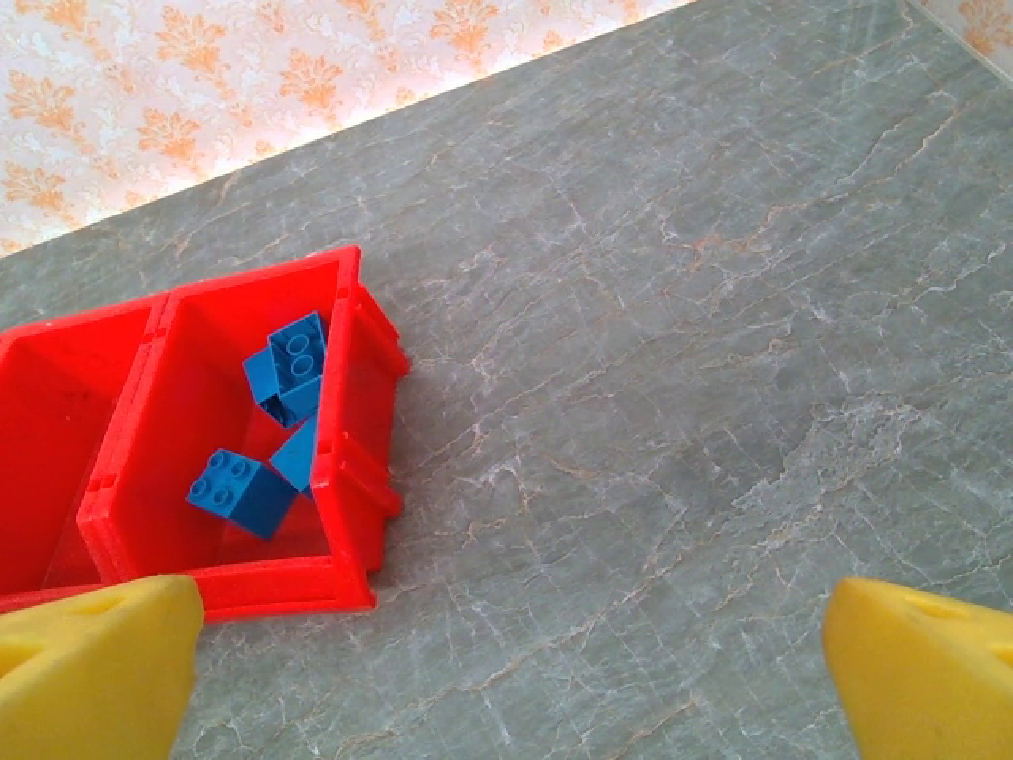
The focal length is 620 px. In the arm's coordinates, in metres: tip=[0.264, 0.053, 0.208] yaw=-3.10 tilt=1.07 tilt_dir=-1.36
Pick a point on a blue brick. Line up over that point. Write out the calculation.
Blue brick: pixel (238, 490)
Where the gripper would land: (658, 719)
Error right in the image ≈ -0.193 m
Error up in the image ≈ 0.105 m
Image right, in the arm's axes = (cos(yaw), sin(yaw)) = (cos(-3.10), sin(-3.10)) = (-0.999, -0.042)
Image up, in the arm's axes = (-sin(yaw), cos(yaw)) = (0.042, -0.999)
Move = error right × image right + error up × image up = -0.193 × (-0.999, -0.042) + 0.105 × (0.042, -0.999) = (0.197, -0.097) m
Goal = tip + move = (0.264, 0.053) + (0.197, -0.097) = (0.461, -0.044) m
Distance to move = √(0.197² + (-0.097)²) = 0.220 m
Lined up before the move (within 0.02 m)? 0.220 ≥ 0.02, so no
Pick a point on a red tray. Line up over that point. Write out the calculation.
Red tray: pixel (128, 391)
Where the gripper would land: (658, 719)
Error right in the image ≈ -0.242 m
Error up in the image ≈ 0.149 m
Image right, in the arm's axes = (cos(yaw), sin(yaw)) = (cos(-3.10), sin(-3.10)) = (-0.999, -0.042)
Image up, in the arm's axes = (-sin(yaw), cos(yaw)) = (0.042, -0.999)
Move = error right × image right + error up × image up = -0.242 × (-0.999, -0.042) + 0.149 × (0.042, -0.999) = (0.248, -0.139) m
Goal = tip + move = (0.264, 0.053) + (0.248, -0.139) = (0.512, -0.086) m
Distance to move = √(0.248² + (-0.139)²) = 0.284 m
Lined up before the move (within 0.02 m)? 0.284 ≥ 0.02, so no
